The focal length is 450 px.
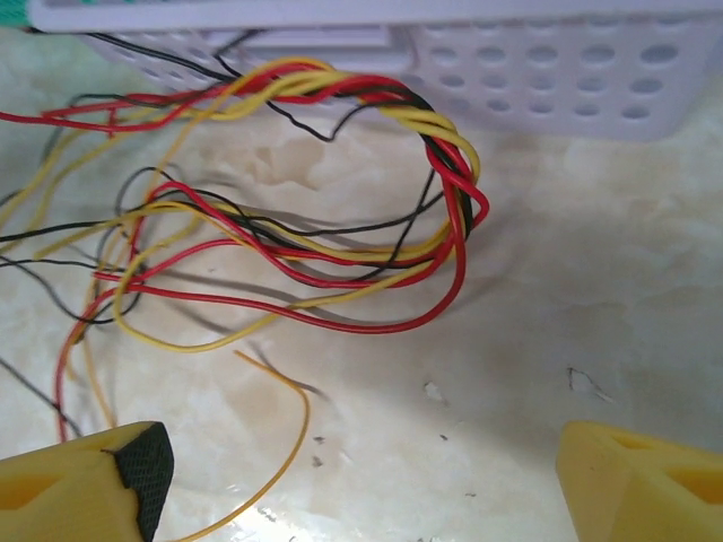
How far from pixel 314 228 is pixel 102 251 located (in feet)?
0.436

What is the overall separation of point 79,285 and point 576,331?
254 millimetres

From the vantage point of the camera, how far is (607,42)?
11.4cm

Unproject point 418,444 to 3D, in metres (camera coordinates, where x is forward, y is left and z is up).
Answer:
(0.166, -0.021, -0.063)

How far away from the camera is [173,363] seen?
0.214 meters

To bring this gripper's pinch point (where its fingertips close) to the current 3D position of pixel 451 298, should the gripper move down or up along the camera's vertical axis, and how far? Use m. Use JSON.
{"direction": "up", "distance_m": 0.027}

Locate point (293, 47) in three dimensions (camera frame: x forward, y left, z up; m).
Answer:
(0.159, 0.025, 0.082)

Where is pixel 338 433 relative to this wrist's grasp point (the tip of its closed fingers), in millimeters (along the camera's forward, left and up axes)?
(85, 10, -28)

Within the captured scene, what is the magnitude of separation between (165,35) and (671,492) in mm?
204

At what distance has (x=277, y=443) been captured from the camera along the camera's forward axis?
18.6 cm

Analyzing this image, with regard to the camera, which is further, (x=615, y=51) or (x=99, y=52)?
(x=99, y=52)

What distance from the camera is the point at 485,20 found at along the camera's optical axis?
0.366 feet

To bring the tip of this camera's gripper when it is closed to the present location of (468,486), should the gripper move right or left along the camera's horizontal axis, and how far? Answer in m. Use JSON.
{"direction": "right", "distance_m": 0.037}

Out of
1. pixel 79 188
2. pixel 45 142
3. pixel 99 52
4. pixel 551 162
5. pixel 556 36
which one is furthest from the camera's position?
pixel 45 142

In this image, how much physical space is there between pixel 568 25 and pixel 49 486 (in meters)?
0.146

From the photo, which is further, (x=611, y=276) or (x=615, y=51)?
(x=611, y=276)

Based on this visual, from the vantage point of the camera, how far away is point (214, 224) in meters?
0.213

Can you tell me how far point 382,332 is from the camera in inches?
7.03

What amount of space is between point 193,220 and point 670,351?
0.214 meters

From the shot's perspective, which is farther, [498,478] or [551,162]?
[551,162]

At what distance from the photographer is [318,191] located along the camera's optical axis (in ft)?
0.686

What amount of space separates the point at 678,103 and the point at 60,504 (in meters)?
0.183

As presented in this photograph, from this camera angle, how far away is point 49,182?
28.2 cm

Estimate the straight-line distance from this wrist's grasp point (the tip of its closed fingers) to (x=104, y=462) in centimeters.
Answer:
4.8

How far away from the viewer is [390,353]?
0.179m

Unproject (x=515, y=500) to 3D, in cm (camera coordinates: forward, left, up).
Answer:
(15.1, -5.3, -7.7)

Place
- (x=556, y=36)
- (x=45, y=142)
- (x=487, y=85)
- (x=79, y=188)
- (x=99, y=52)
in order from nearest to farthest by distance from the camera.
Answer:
(x=556, y=36) < (x=487, y=85) < (x=99, y=52) < (x=79, y=188) < (x=45, y=142)
